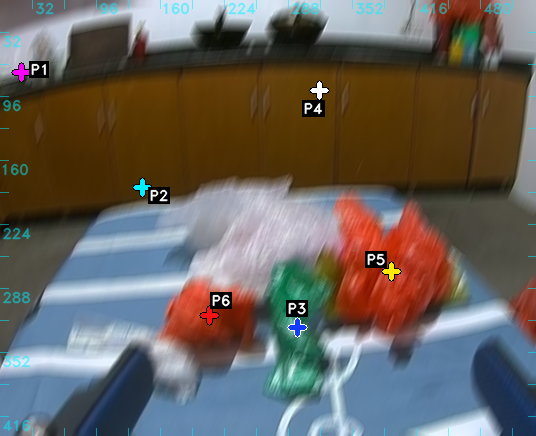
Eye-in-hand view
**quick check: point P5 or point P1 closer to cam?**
point P5

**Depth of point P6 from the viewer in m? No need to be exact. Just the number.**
0.3

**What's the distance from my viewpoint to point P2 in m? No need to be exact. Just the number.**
1.9

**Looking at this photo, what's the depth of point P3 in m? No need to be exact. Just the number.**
0.3

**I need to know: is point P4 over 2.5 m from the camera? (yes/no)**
No.

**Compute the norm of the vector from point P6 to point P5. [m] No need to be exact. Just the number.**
0.2

